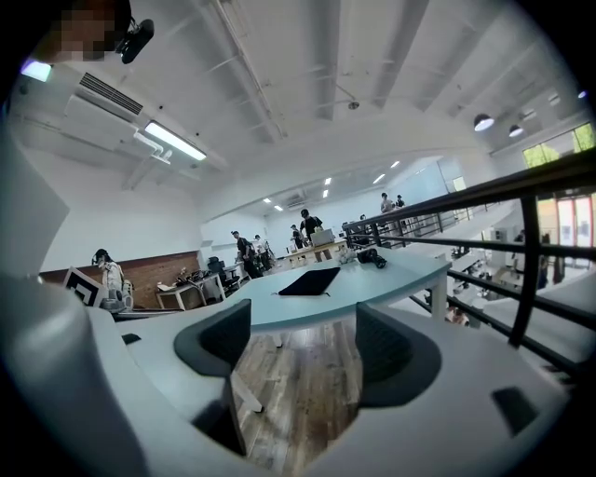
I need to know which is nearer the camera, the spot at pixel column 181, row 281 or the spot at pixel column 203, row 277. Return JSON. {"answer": "spot at pixel column 181, row 281"}
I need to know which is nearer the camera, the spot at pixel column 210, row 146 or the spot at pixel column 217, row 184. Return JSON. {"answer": "spot at pixel column 210, row 146"}
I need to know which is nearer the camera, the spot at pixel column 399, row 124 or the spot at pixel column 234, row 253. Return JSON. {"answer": "spot at pixel column 399, row 124"}
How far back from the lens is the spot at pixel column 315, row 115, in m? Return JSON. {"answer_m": 2.64}
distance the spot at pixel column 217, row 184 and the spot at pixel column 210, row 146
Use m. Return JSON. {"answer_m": 1.04}
